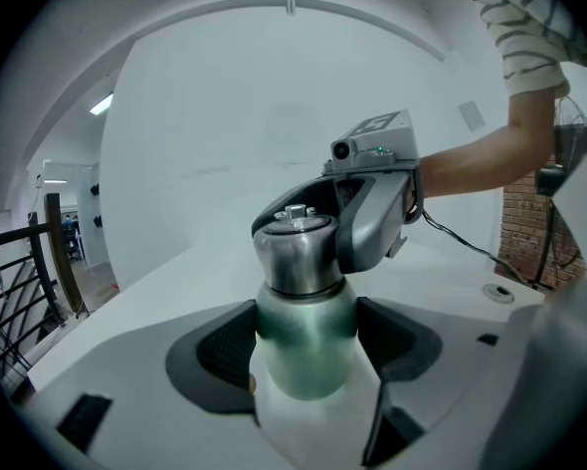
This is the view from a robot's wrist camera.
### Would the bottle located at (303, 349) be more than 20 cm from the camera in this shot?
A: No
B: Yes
A: No

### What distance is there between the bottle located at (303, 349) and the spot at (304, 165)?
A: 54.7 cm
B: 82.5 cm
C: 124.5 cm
A: 54.7 cm

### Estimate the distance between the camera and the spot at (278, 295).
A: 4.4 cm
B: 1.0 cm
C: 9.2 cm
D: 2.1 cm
C: 9.2 cm

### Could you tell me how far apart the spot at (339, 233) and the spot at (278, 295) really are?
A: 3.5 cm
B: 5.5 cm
B: 5.5 cm

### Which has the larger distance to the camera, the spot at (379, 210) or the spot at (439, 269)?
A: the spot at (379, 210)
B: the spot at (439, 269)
B: the spot at (439, 269)

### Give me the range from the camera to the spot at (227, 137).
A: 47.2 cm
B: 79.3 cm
A: 47.2 cm

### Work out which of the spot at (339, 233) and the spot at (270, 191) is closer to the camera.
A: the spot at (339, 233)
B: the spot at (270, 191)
A: the spot at (339, 233)

